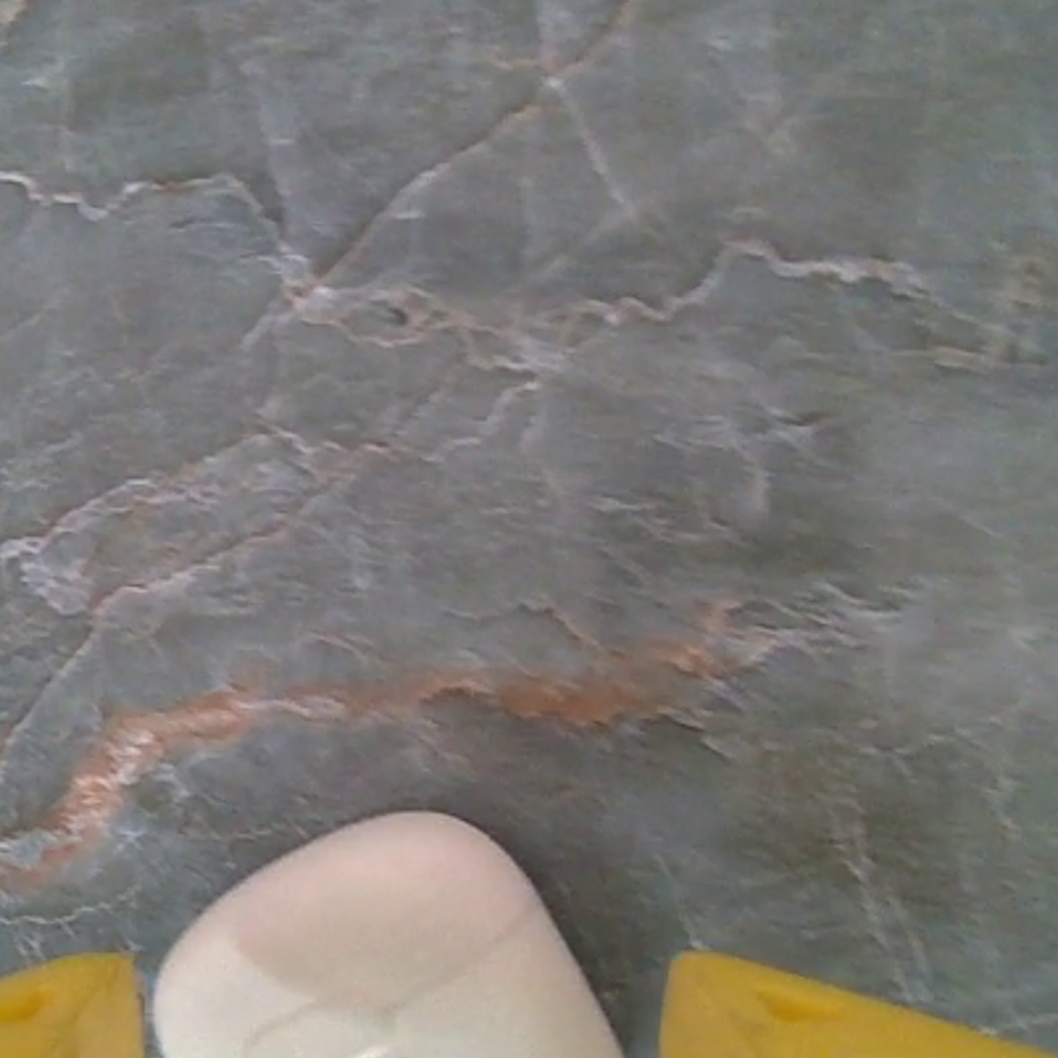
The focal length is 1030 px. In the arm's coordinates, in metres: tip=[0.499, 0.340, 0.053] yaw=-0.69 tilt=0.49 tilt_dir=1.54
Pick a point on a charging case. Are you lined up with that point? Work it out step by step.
Charging case: at (393, 1046)
Where the gripper would land: (422, 973)
Error right in the image ≈ -0.003 m
Error up in the image ≈ -0.008 m
Image right, in the arm's axes = (cos(yaw), sin(yaw)) = (cos(-0.69), sin(-0.69)) = (0.771, -0.637)
Image up, in the arm's axes = (-sin(yaw), cos(yaw)) = (0.637, 0.771)
Move = error right × image right + error up × image up = -0.003 × (0.771, -0.637) + (-0.008) × (0.637, 0.771) = (-0.007, -0.004) m
Target = tip + move = (0.499, 0.340) + (-0.007, -0.004) = (0.492, 0.336) m
Length of the move = √((-0.007)² + (-0.004)²) = 0.008 m
Lined up (within 0.02 m)? 0.008 < 0.02, so yes
